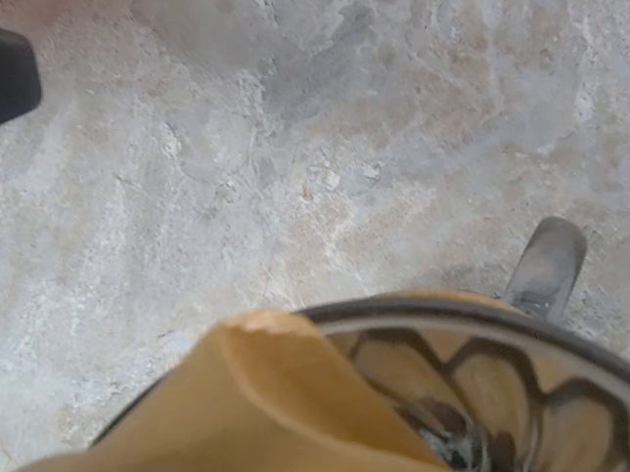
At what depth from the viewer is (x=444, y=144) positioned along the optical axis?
256 mm

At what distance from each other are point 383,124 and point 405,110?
0.010 meters

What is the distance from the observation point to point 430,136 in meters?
0.258

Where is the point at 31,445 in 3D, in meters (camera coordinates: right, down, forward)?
(-0.119, 0.085, 0.307)

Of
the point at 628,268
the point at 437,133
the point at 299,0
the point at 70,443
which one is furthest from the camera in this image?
the point at 70,443

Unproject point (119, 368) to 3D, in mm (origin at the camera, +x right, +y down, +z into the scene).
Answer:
(-80, 53, 295)

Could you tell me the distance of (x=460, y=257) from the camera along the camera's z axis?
0.826 ft

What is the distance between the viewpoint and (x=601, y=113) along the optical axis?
0.237 meters

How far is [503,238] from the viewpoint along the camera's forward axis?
24.7cm

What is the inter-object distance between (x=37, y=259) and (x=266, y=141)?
0.114 m

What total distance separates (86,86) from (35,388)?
0.125m

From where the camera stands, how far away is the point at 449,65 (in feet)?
0.845

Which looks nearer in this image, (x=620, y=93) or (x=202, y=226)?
(x=620, y=93)

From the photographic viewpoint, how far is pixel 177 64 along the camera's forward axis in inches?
11.65

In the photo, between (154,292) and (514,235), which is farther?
(154,292)

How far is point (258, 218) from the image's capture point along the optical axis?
280 mm

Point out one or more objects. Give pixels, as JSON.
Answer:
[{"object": "brown paper coffee filter", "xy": [386, 463]}]
